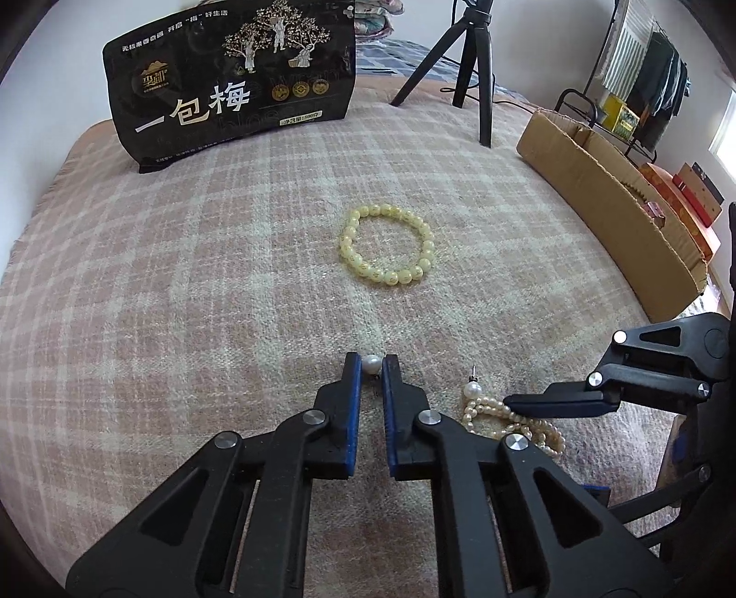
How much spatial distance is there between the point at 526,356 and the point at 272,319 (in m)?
0.136

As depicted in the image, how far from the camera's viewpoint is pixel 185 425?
0.097 meters

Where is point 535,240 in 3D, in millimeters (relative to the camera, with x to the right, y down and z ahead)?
(129, -39, 191)

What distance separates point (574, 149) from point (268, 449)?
1.031 feet

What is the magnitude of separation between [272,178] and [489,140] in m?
0.255

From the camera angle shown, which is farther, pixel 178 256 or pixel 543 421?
pixel 178 256

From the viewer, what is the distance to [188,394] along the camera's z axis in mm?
105

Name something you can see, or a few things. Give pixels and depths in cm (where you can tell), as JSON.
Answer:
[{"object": "black tripod", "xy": [484, 73], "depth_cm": 23.7}, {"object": "plaid blanket", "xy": [184, 285], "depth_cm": 13.4}, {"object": "clothes rack", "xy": [644, 78]}, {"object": "cardboard box", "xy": [612, 203]}, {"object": "yellow bead bracelet", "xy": [388, 251]}, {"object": "white pearl stud earring", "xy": [371, 364], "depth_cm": 12.4}]

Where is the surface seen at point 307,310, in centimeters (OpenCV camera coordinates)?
(-3.0, 1.0, 13.8)

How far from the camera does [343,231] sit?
166 millimetres

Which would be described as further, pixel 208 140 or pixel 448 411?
pixel 208 140

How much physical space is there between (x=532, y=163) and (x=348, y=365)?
29.9 centimetres

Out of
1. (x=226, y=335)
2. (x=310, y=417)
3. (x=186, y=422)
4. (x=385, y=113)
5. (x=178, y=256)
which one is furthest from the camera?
(x=385, y=113)

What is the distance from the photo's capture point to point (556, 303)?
6.24 inches

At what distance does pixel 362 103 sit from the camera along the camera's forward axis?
301 mm

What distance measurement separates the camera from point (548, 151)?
229 mm

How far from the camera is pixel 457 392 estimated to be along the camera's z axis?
0.123 meters

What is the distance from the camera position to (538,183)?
245mm
